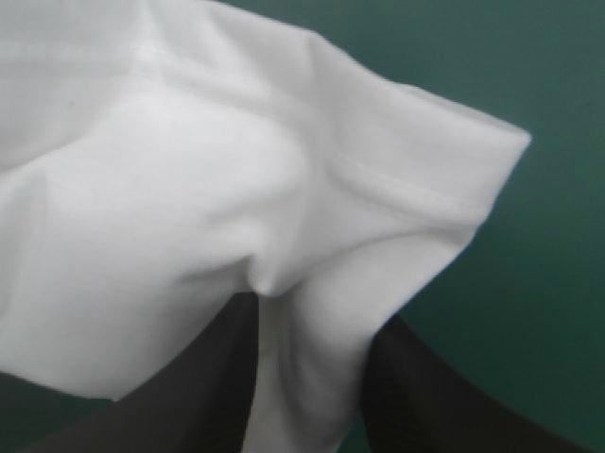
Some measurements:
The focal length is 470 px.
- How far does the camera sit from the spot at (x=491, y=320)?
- 0.154 metres.
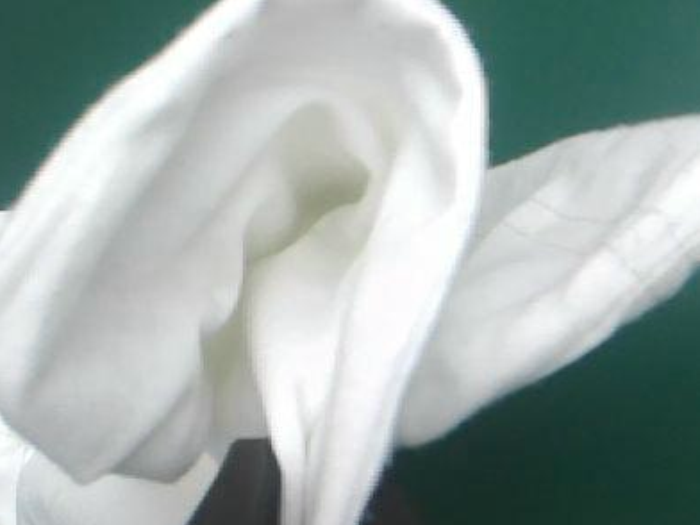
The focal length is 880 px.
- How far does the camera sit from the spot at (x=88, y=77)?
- 0.362 metres.
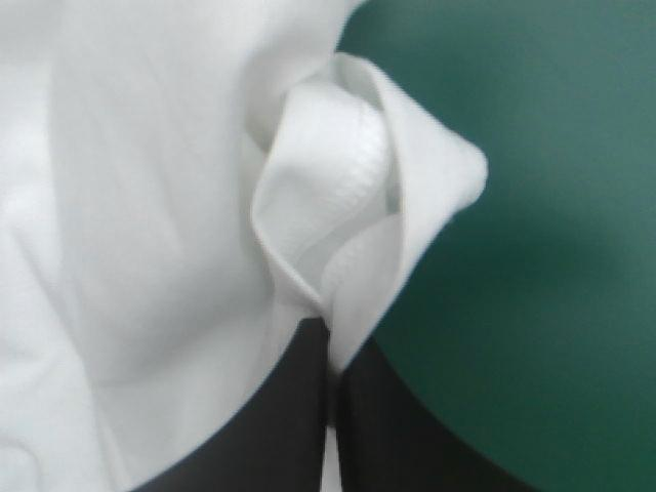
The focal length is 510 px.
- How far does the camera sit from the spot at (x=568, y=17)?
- 0.113 metres.
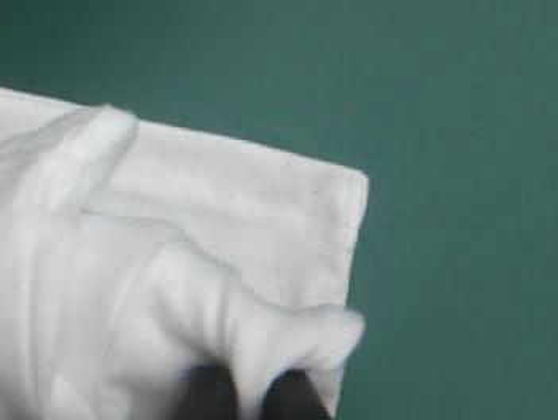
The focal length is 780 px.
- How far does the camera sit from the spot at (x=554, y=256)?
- 0.254 metres.
